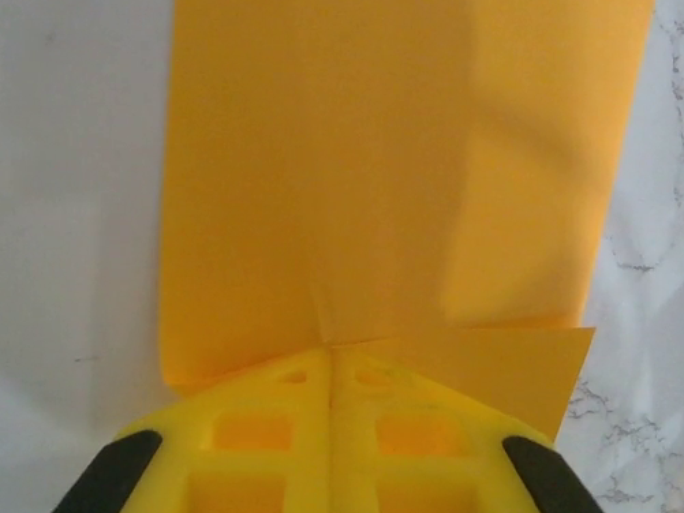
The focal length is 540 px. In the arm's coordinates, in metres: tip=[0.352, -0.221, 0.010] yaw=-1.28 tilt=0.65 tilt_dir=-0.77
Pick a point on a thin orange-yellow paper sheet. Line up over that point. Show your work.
Thin orange-yellow paper sheet: pixel (402, 83)
Spot straight below the gripper: (331, 378)
Offset right in the picture ≈ 0.012 m
Offset up in the picture ≈ 0.052 m
Picture right, in the arm's axes = (cos(yaw), sin(yaw)) = (cos(-1.28), sin(-1.28)) = (0.287, -0.958)
Picture up, in the arm's axes = (-sin(yaw), cos(yaw)) = (0.958, 0.287)
Move = offset right · picture right + offset up · picture up = 0.012 · (0.287, -0.958) + 0.052 · (0.958, 0.287) = (0.053, 0.003) m
Goal = tip + move = (0.352, -0.221) + (0.053, 0.003) = (0.405, -0.218) m
Length of the move = √(0.053² + 0.003²) = 0.053 m
Lined up already (within 0.02 m)? 0.053 ≥ 0.02, so no
